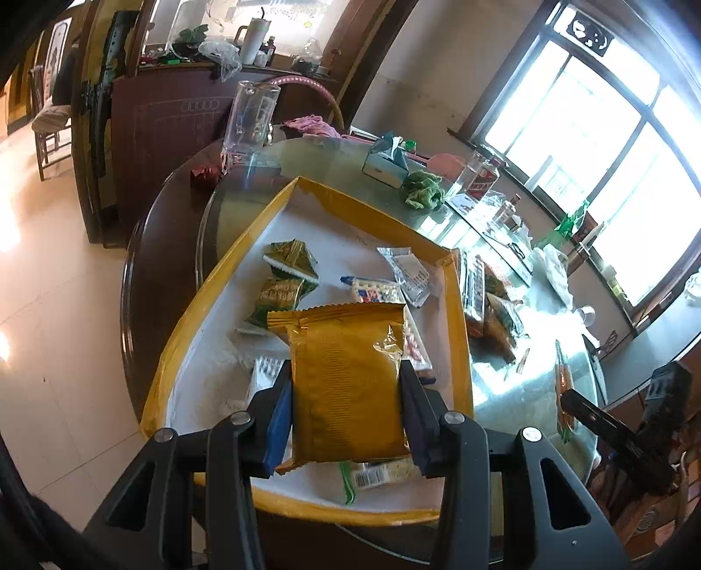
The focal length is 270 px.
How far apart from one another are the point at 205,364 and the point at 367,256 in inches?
8.82

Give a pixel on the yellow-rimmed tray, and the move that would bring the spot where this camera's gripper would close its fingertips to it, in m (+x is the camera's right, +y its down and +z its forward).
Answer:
(228,281), offset (-0.103, -0.048, 0.087)

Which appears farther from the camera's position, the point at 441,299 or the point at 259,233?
the point at 441,299

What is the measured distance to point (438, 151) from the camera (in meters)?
1.605

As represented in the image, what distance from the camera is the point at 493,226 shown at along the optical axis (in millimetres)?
705

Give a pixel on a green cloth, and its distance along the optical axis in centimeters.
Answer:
[423, 189], 51.6 centimeters

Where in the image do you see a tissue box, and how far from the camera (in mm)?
(386, 158), 486 mm

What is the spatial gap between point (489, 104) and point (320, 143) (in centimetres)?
148.8

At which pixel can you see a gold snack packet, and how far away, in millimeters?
(346, 382), 104 millimeters

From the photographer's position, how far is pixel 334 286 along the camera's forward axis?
276mm

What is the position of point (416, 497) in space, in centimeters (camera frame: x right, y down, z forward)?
(5.3, 15.6, 16.2)

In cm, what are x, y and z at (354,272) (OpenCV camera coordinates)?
(0.7, -2.6, 30.0)

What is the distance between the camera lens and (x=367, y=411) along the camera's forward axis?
0.097m

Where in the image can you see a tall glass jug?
(250, 119)

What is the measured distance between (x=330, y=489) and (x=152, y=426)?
11.9 centimetres

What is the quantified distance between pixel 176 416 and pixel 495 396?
356 millimetres

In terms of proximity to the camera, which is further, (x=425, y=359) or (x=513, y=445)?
(x=425, y=359)

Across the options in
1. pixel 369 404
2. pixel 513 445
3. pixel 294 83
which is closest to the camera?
pixel 513 445

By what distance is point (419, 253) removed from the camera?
357 millimetres

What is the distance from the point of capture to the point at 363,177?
503mm

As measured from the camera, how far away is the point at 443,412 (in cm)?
7.7

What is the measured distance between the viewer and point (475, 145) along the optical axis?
57.39 inches
